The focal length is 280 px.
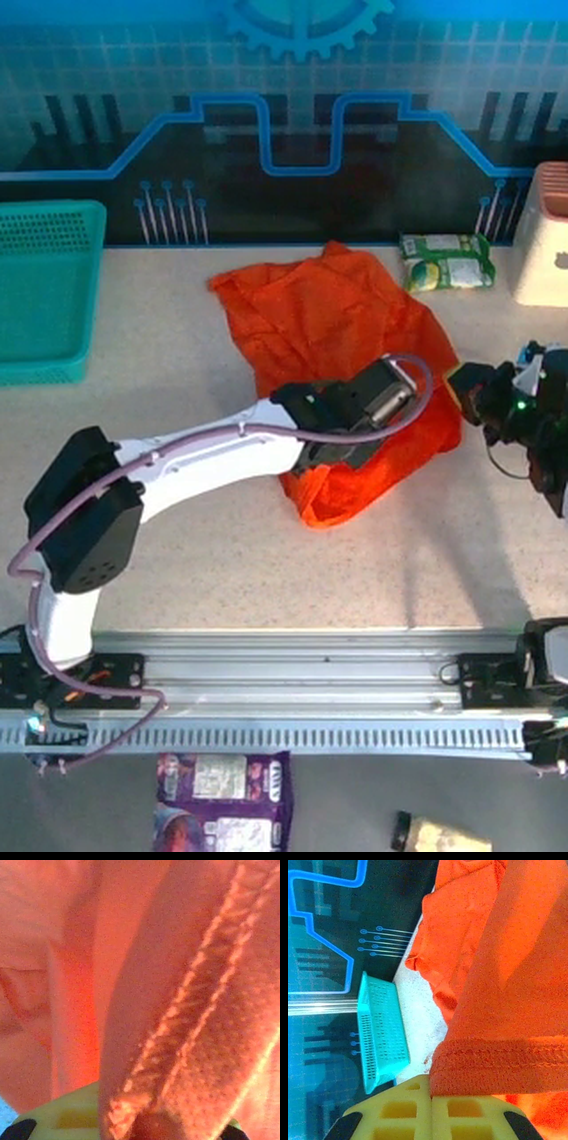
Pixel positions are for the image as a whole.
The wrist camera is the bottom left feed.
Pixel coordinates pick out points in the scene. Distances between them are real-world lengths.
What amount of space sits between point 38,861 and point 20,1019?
0.14 m

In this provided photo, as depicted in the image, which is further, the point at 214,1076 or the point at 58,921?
the point at 58,921

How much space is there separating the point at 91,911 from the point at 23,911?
64mm

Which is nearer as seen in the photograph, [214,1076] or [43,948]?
[214,1076]

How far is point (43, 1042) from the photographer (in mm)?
224

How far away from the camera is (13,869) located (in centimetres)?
23.8

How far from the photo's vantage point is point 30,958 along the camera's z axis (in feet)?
0.76

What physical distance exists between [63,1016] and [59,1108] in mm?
133

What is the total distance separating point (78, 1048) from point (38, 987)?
73 millimetres

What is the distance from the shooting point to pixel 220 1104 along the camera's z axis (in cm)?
5.5

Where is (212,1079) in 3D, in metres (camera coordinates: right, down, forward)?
(0.014, 0.015, 0.054)

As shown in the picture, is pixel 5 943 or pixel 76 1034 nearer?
pixel 76 1034

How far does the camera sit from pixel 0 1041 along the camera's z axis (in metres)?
0.24

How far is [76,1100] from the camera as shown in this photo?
7.3cm

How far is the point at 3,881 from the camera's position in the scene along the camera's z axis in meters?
0.24

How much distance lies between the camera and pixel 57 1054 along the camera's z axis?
7.84 inches

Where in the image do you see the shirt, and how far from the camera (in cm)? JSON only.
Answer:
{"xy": [0, 925], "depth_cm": 23.4}

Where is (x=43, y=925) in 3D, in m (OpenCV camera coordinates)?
(-0.082, -0.062, 0.227)
